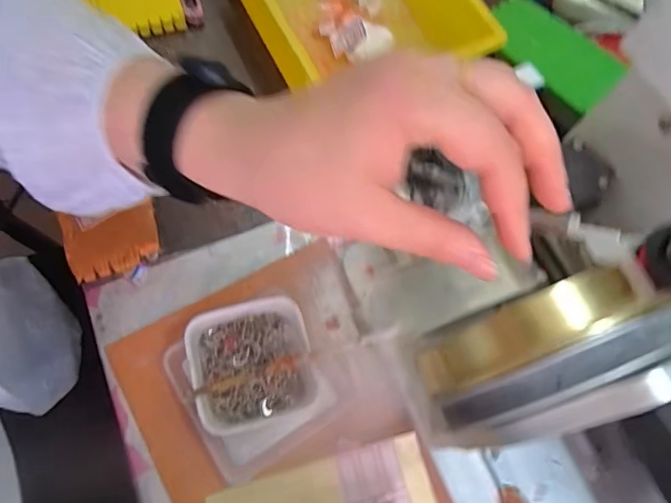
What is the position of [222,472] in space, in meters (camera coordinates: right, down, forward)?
(-0.076, 0.149, 0.348)

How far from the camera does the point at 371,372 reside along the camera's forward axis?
38.2cm

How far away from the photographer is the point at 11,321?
412mm

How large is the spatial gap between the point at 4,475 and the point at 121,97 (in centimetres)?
30.4

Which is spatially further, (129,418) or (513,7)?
(513,7)

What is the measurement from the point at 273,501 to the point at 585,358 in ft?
0.76

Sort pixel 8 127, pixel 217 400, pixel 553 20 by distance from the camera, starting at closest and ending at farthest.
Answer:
pixel 8 127 < pixel 217 400 < pixel 553 20

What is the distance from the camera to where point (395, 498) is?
1.172 feet

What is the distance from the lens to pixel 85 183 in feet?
0.86

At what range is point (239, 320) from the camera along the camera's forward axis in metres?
0.37

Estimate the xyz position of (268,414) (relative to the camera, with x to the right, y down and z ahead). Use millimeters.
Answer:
(-45, 109, 346)

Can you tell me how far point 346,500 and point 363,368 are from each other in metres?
0.09

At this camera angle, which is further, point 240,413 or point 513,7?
point 513,7

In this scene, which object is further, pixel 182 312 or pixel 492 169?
pixel 182 312

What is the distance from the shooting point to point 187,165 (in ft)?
0.74

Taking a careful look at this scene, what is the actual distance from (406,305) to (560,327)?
169 mm

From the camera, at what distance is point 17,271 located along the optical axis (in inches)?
18.26

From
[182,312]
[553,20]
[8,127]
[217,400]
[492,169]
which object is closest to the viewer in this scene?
[492,169]

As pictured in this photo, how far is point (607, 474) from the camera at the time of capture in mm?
361

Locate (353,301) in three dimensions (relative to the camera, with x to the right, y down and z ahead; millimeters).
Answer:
(13, 38, 393)

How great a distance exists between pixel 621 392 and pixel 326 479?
217 millimetres

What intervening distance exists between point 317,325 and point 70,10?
26.3 cm

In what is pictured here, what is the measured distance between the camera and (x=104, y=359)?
36.8 centimetres
